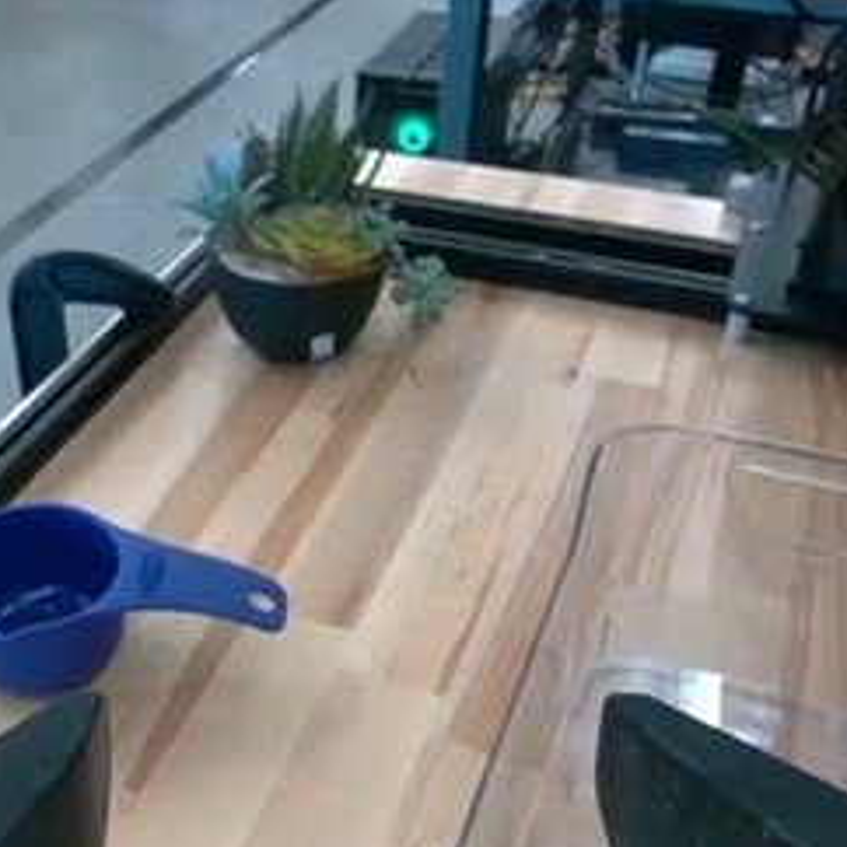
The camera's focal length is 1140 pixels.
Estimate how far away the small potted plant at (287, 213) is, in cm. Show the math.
Actual size ≈ 12.4 cm
Endpoints: (242, 139), (359, 330)
Size in the image = √((359 - 242)² + (330 - 139)²) = 224 px
Distance from the camera = focal length × actual size / size in the image = 1140 × 12.4 / 224 = 63.1 cm
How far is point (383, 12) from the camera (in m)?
4.49
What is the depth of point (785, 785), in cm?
8.5
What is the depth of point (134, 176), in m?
3.23
